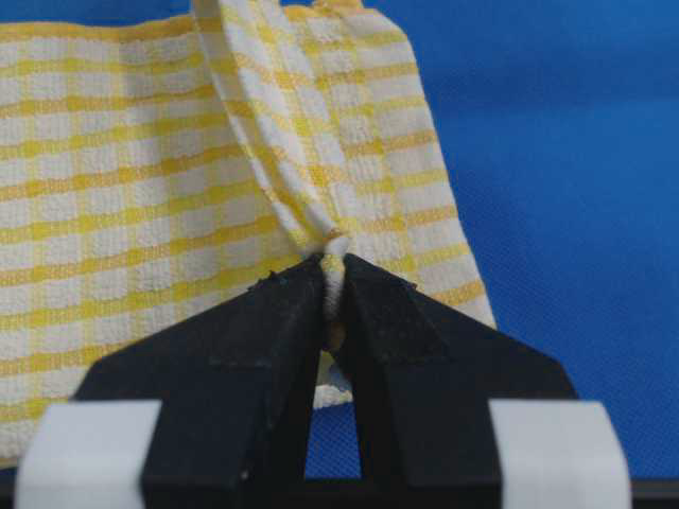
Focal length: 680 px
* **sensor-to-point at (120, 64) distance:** 21.4cm
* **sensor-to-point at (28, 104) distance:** 20.4cm
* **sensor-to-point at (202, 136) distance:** 20.7cm
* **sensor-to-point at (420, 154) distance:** 20.4cm
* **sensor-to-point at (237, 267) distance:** 19.4cm
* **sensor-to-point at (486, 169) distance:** 22.2cm
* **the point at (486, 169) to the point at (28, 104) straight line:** 14.5cm
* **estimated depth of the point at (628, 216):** 21.8cm
